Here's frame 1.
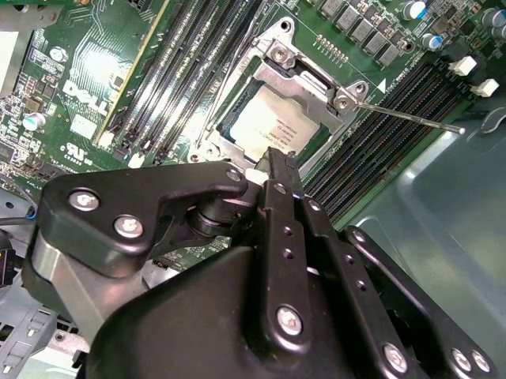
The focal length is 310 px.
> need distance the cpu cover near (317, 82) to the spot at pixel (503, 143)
10.4 cm
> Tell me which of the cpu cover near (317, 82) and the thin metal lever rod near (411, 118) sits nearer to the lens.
the thin metal lever rod
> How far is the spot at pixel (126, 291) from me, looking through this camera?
6.7 cm
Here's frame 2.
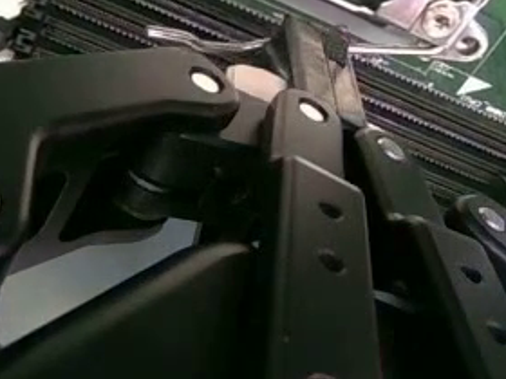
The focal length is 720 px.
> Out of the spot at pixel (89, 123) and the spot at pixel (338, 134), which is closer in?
the spot at pixel (89, 123)
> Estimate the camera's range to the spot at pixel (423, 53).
17.6 cm
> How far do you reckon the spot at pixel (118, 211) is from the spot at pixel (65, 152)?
2.1 cm
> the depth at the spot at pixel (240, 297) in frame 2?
8.3 cm
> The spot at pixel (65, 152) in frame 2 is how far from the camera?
9.0 cm
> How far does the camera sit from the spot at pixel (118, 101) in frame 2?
9.5 cm
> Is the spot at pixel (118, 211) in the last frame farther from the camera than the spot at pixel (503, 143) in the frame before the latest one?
nope
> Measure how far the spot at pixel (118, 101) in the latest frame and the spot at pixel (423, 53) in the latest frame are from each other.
10.4 cm
